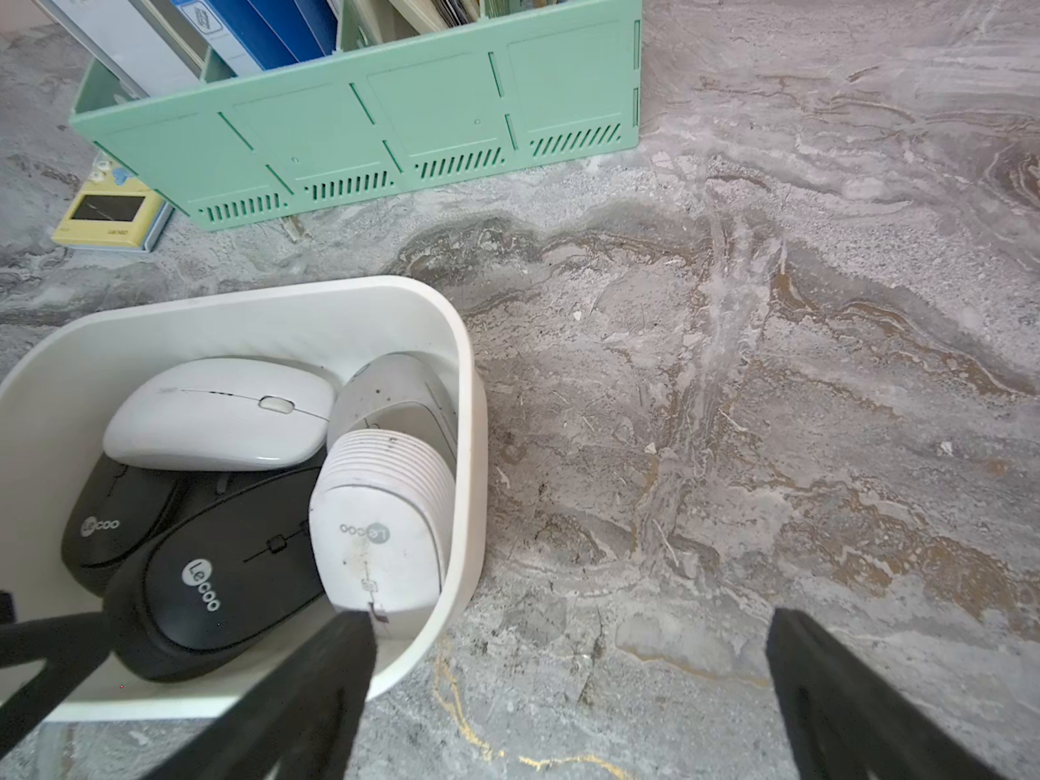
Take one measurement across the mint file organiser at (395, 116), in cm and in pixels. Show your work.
Real size ≈ 32.8 cm
Opposite edges: (110, 155), (640, 68)
Size in pixels = √((640 − 110)² + (155 − 68)²) = 537 px
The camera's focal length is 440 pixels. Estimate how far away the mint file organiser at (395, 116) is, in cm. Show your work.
Depth = focal length × real size ÷ size in pixels = 440 × 32.8 ÷ 537 = 26.9 cm
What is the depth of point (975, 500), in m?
0.207
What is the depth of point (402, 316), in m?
0.217
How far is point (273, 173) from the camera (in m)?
0.291
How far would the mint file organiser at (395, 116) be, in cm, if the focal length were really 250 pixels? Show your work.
Depth = focal length × real size ÷ size in pixels = 250 × 32.8 ÷ 537 = 15.3 cm
